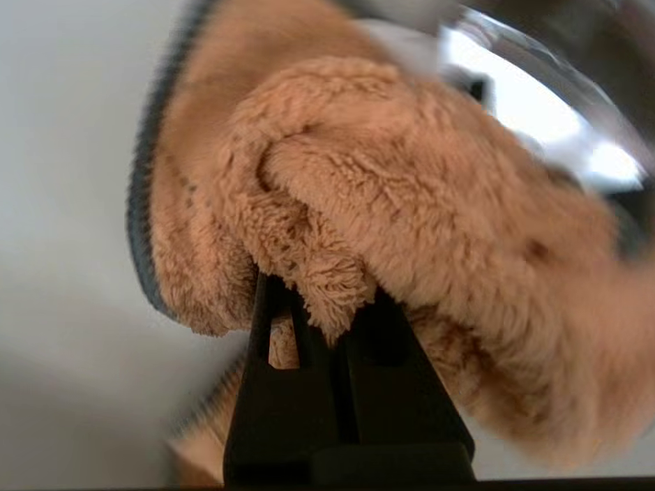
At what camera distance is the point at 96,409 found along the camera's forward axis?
153 mm

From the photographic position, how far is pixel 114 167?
129 mm

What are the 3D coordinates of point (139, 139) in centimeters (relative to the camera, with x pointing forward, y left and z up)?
(12.7, 5.6, 3.1)

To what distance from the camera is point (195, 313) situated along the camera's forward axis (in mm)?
134

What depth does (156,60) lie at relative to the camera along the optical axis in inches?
4.77

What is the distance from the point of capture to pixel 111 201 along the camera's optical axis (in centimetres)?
13.2

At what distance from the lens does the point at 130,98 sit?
0.405 feet

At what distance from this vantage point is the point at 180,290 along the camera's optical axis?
0.13 meters

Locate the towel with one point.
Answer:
(393,222)

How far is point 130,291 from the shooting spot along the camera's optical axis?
0.460ft
